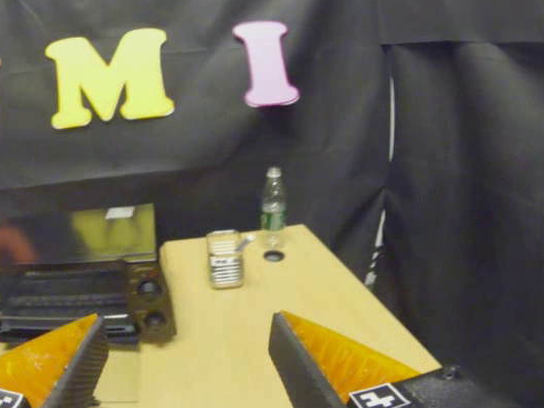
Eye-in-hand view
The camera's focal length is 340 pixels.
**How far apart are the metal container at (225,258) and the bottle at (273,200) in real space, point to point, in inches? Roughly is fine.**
8 inches

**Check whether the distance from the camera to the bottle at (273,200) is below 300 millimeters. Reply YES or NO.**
NO

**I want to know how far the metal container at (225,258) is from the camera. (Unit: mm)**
669 millimeters

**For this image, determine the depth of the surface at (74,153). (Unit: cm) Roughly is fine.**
77 centimeters

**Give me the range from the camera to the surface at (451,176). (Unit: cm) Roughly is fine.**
86 centimeters

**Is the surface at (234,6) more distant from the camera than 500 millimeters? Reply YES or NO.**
YES

